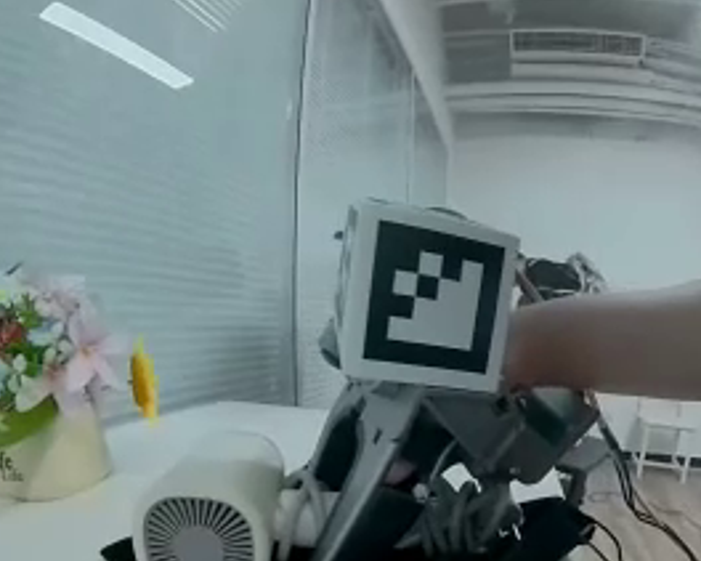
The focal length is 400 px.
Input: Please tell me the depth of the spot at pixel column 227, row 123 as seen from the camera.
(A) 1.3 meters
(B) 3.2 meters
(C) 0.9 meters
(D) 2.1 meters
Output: C
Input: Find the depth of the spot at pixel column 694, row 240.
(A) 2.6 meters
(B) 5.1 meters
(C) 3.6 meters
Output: A
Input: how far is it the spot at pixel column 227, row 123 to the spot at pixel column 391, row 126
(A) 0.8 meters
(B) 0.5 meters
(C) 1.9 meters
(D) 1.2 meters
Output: D
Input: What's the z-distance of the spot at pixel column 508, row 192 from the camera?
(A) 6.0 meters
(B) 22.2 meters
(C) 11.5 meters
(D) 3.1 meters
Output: D
